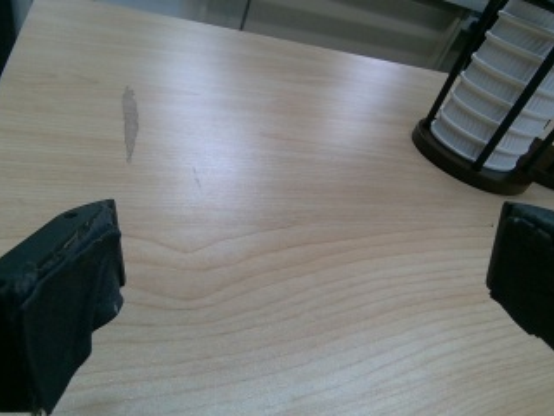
less depth (the point at (x=324, y=269) vs the point at (x=156, y=141)):
point at (x=324, y=269)
the point at (x=156, y=141)–the point at (x=63, y=91) distance (centimetres):
7.6
measured depth of the point at (x=374, y=344) (centimetres):
15.9
depth of the point at (x=161, y=356) (centimetres):
12.8
the point at (x=405, y=26) depth from viewpoint (centimetres):
174.2
the point at (x=63, y=91) camera depth (centimetres):
23.9
